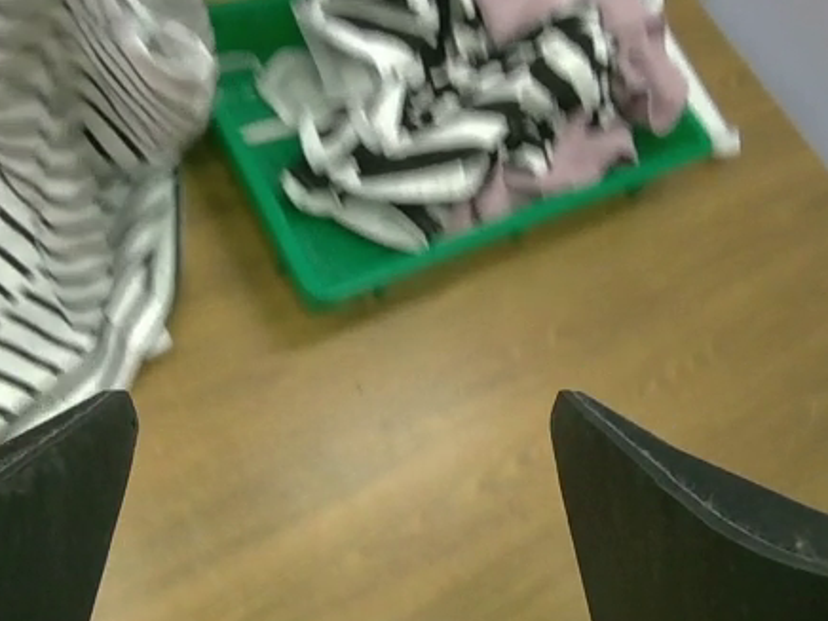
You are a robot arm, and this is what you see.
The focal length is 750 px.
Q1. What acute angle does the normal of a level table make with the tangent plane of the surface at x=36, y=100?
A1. 13 degrees

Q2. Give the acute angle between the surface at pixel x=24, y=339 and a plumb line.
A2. 68 degrees

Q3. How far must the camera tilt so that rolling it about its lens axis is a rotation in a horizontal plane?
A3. 29 degrees

